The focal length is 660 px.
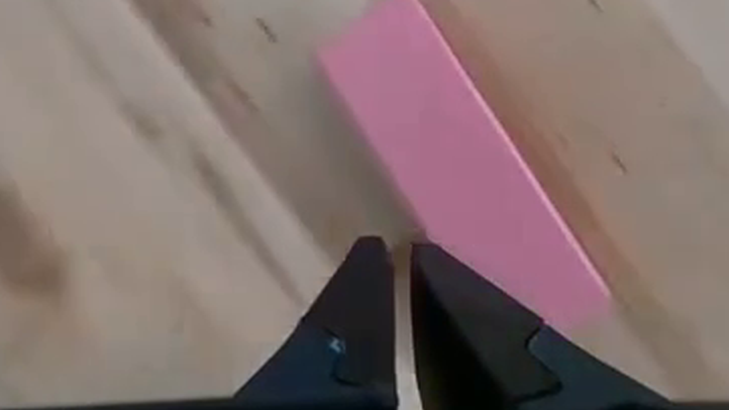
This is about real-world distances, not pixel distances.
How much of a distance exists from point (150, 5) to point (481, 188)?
0.09 meters

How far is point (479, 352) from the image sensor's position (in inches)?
2.95

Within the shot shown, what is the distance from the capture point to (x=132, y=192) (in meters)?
0.16

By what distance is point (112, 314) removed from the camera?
16.4cm

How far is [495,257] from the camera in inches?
5.24

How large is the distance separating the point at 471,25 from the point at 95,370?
0.408 ft

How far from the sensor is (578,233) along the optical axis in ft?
0.46

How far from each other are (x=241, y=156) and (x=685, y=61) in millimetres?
98

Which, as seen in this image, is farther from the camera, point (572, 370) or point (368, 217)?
point (368, 217)

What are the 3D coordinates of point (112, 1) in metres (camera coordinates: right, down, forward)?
(-0.060, -0.049, 0.153)

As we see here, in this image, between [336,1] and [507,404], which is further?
[336,1]

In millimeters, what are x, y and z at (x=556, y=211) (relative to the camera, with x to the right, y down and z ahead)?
(41, 1, 141)

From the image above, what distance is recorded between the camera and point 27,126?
16.2cm

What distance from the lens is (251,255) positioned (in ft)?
0.51

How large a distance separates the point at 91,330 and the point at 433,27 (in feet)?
0.37

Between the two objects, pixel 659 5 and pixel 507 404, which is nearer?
pixel 507 404

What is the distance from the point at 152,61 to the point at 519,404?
0.12 meters

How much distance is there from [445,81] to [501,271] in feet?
0.13

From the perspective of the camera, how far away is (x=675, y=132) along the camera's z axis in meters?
0.13

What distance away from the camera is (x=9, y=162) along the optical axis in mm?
164

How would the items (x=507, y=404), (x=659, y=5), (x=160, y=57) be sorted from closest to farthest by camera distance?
(x=507, y=404)
(x=659, y=5)
(x=160, y=57)

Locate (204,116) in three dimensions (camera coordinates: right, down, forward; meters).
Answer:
(-0.037, -0.021, 0.153)

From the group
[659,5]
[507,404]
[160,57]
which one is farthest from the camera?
[160,57]
